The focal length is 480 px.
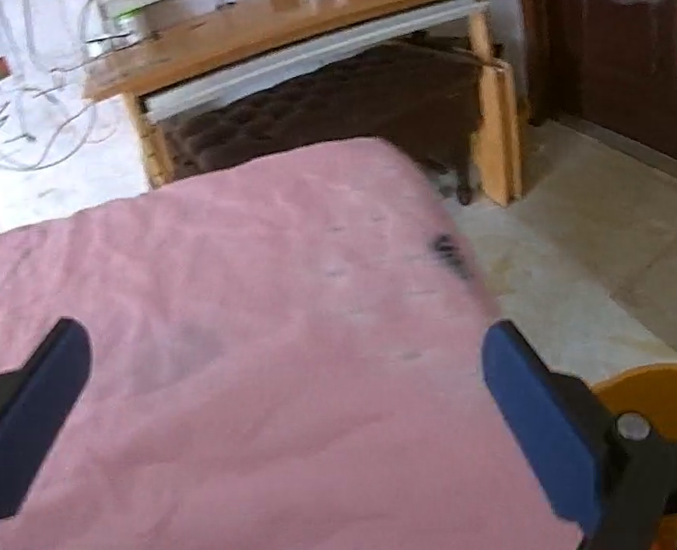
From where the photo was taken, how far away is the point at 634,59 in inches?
51.97

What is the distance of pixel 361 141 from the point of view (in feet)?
1.205

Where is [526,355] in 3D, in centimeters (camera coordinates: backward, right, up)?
(-9.8, 4.1, -1.8)

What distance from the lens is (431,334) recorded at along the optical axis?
212mm

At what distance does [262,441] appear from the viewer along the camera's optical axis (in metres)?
0.185

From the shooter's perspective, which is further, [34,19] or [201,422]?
[34,19]

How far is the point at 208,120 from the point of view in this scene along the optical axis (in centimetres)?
126.7

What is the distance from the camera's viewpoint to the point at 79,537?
0.153 meters

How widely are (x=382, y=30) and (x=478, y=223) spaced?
26.97 inches

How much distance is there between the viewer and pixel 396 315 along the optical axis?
226 millimetres

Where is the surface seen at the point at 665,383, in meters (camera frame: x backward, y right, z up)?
(-0.278, 0.233, -0.087)

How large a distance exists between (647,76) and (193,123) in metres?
1.525

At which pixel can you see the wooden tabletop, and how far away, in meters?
(317,18), 0.982 meters

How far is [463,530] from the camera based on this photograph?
14.4cm

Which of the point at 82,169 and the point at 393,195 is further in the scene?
the point at 82,169

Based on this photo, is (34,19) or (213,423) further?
(34,19)

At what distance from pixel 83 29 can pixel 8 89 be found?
1.110 feet

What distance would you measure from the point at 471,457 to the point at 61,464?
0.175 meters
